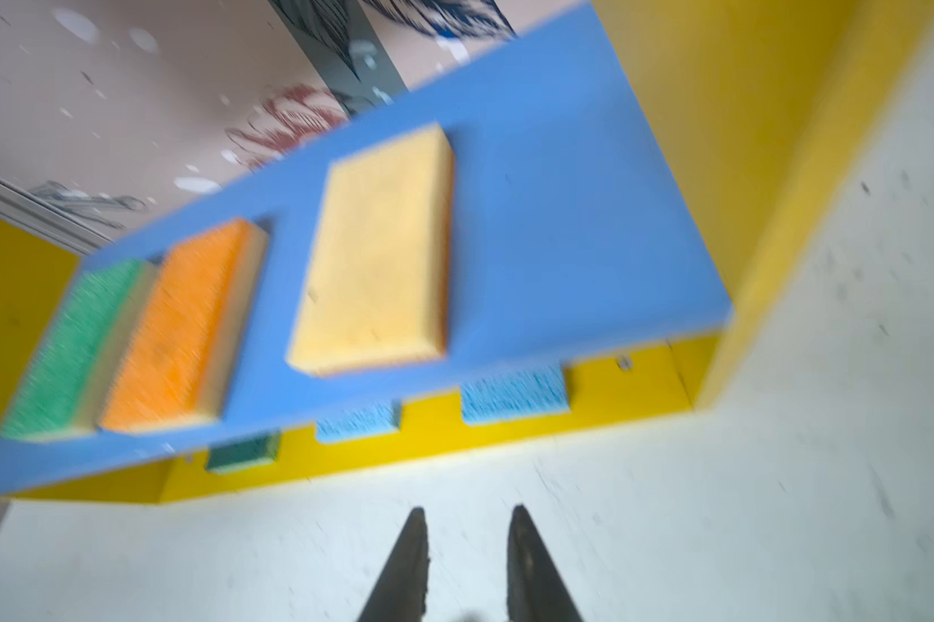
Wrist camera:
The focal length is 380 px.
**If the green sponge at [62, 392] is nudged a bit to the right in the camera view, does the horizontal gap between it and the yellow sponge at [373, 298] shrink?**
yes

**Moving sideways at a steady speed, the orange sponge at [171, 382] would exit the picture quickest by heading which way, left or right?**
left

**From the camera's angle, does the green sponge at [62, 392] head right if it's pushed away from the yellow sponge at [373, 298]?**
no

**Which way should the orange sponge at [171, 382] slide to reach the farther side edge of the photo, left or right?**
right

